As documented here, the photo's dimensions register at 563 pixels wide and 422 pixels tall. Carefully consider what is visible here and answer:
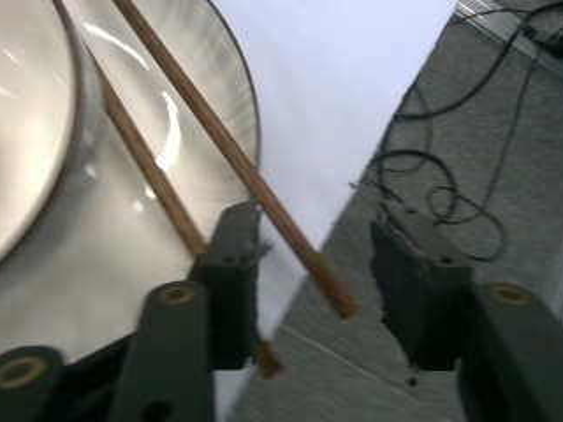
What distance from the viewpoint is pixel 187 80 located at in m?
0.157

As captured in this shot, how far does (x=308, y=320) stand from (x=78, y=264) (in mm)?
697

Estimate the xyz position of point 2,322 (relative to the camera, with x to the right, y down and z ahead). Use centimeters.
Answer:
(-10.1, 4.0, 13.8)

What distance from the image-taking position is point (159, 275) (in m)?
0.148

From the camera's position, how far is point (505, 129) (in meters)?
0.936

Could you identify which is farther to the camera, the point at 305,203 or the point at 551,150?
the point at 551,150

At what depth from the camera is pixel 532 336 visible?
57mm

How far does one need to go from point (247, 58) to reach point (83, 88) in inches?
4.01

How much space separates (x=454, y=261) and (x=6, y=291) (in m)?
0.152

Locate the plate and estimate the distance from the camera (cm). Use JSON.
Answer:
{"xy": [176, 132], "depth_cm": 15.9}

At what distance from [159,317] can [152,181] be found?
95mm

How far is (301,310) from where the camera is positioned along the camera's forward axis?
2.624ft

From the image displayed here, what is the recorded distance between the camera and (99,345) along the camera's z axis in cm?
13.7

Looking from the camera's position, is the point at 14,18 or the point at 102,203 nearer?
the point at 14,18

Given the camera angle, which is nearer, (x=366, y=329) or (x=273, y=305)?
(x=273, y=305)

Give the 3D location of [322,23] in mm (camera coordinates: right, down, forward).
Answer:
(21, -96, 194)

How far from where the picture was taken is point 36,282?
0.144 meters

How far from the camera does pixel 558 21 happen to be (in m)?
1.007
